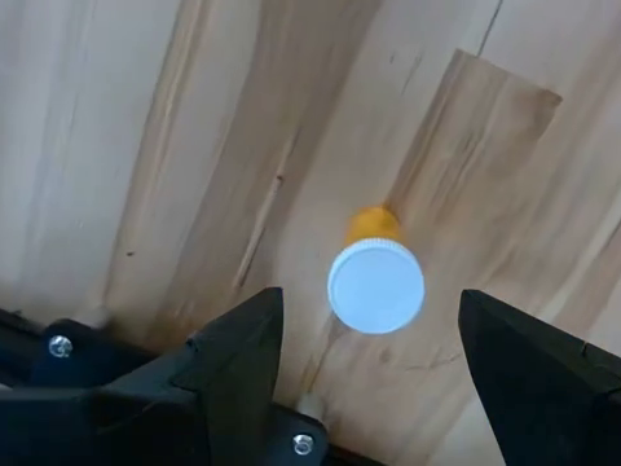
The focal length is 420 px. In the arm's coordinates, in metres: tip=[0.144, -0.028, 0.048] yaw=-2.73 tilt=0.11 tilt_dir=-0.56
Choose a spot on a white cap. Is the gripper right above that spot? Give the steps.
White cap: pixel (375, 285)
Spot straight below the gripper: (379, 281)
Error right in the image ≈ -0.002 m
Error up in the image ≈ -0.001 m
Image right, in the arm's axes = (cos(yaw), sin(yaw)) = (cos(-2.73), sin(-2.73)) = (-0.916, -0.400)
Image up, in the arm's axes = (-sin(yaw), cos(yaw)) = (0.400, -0.916)
Move = error right * image right + error up * image up = -0.002 * (-0.916, -0.400) + (-0.001) * (0.400, -0.916) = (0.001, 0.002) m
New position = tip + move = (0.144, -0.028) + (0.001, 0.002) = (0.145, -0.026) m
Length of the move = sqrt(0.001^2 + 0.002^2) = 0.002 m
Lined up (within 0.02 m)? 0.002 < 0.02, so yes
